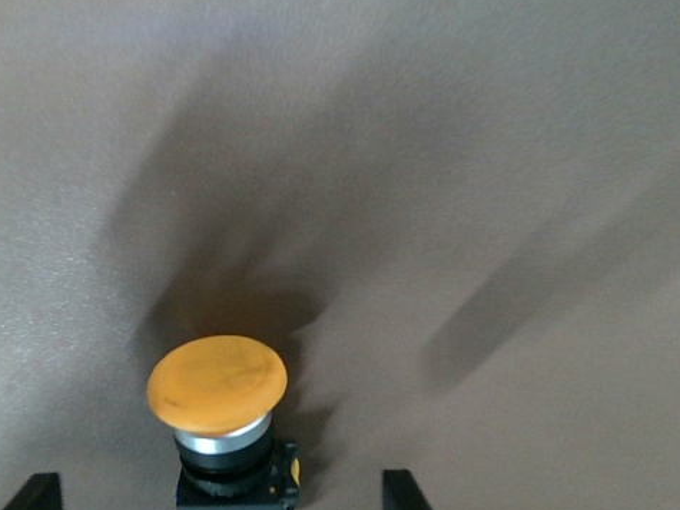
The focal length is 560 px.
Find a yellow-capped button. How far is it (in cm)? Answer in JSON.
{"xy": [216, 384], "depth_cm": 14.9}
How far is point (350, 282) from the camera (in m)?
0.162
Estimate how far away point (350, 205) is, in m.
0.152
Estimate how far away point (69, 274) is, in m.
0.165
